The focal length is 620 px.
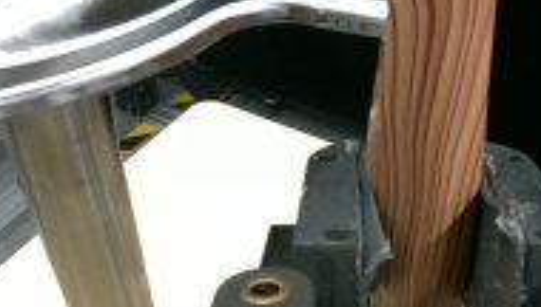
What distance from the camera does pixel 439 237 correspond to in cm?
9.0

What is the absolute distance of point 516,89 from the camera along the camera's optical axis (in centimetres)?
99.4

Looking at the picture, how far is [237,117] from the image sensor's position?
71.4 cm

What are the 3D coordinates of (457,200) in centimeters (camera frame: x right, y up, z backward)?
(2.7, -0.7, -8.7)

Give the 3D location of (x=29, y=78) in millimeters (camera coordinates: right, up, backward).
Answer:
(-25, 8, -70)

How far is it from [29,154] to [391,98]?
2.55 inches

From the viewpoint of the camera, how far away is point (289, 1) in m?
0.081

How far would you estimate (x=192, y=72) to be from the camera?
1529 mm

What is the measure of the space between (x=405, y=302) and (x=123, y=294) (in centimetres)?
6.7

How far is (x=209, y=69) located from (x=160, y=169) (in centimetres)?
90.5

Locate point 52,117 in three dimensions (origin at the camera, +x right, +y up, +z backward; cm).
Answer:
(-3.5, 0.6, -10.9)

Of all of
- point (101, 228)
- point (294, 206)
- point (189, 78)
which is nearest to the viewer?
point (101, 228)

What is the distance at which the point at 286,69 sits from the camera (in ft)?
4.476

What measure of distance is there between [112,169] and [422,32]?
68mm

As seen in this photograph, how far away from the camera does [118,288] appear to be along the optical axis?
5.35 inches

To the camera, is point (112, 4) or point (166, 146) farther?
point (166, 146)

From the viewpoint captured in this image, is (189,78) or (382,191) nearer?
(382,191)

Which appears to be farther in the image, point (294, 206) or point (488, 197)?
point (294, 206)

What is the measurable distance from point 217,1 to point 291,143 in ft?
1.972

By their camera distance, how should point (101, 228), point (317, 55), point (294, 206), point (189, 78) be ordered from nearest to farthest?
point (101, 228)
point (294, 206)
point (317, 55)
point (189, 78)

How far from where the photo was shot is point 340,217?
0.270 ft

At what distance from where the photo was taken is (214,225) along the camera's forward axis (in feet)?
1.933

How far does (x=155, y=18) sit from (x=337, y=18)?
0.023 metres
